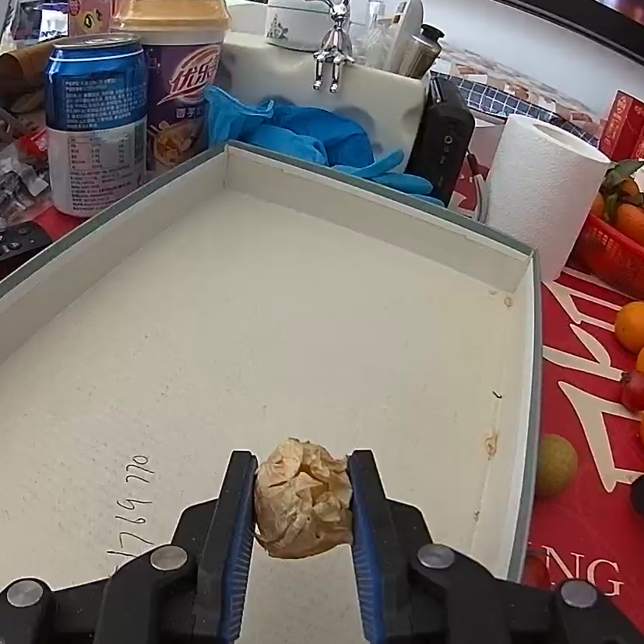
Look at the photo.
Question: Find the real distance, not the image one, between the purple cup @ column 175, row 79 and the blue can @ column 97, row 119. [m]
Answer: 0.066 m.

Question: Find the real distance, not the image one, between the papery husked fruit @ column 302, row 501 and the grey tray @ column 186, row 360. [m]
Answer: 0.113 m.

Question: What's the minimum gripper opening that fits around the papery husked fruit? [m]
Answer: 0.021 m.

